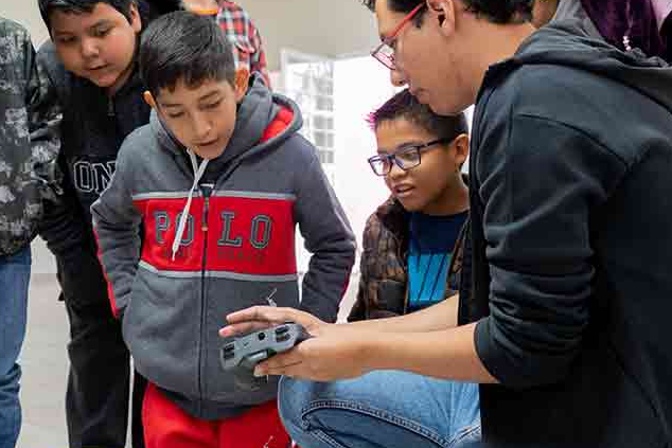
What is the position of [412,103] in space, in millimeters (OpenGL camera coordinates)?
(138, 218, -1535)

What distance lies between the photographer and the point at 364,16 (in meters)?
7.22

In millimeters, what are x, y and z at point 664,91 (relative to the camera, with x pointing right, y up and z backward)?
(332, 134, -878)

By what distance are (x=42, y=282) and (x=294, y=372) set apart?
17.8ft

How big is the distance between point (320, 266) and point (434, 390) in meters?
0.36

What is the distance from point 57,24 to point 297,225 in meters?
0.60

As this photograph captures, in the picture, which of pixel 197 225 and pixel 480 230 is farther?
pixel 197 225

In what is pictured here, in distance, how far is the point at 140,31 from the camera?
68.0 inches

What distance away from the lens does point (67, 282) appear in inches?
70.7

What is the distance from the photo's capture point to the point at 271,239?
4.84 ft

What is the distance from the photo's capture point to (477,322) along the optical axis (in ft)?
2.97

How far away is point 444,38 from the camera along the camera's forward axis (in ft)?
3.17

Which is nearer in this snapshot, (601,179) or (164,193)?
(601,179)

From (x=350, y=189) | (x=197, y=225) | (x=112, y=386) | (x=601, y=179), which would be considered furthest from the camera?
(x=350, y=189)

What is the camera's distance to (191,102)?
1.40 m

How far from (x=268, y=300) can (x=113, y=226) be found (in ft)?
1.13

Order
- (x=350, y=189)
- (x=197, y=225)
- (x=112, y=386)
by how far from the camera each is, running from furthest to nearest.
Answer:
(x=350, y=189)
(x=112, y=386)
(x=197, y=225)

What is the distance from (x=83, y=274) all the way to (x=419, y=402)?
0.89 metres

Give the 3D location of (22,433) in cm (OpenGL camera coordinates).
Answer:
(-84, -57, -224)

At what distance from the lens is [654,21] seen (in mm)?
1330

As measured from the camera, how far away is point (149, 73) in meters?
1.40

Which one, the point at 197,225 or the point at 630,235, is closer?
the point at 630,235

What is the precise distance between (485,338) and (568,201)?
0.54 feet
